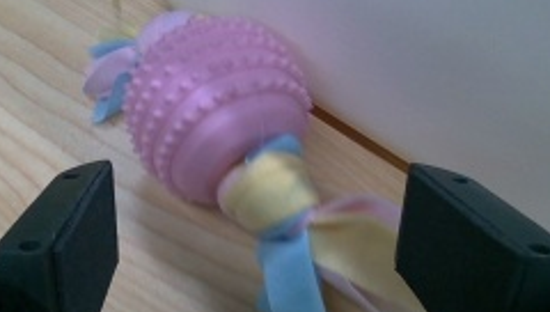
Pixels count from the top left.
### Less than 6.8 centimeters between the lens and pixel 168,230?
No.

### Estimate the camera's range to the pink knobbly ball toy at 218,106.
~13.3 centimeters.

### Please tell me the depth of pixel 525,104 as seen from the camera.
~13.7 centimeters.

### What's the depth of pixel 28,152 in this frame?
~17.4 centimeters.

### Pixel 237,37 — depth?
~14.5 centimeters.

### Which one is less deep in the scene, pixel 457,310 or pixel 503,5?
Pixel 457,310.

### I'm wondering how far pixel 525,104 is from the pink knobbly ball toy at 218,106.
~7.9 centimeters.

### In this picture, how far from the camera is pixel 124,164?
~17.7 centimeters.

